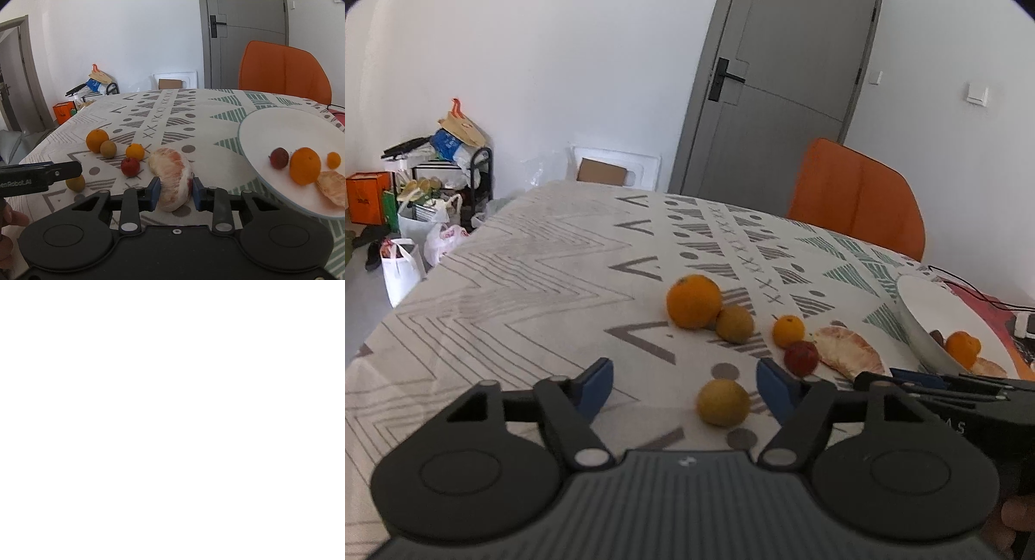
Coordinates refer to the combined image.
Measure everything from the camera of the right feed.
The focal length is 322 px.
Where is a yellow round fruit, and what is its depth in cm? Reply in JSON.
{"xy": [723, 403], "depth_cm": 15.4}
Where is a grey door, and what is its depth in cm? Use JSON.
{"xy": [776, 108], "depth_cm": 142.3}
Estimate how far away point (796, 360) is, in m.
0.20
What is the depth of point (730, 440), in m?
0.15
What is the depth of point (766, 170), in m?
1.60
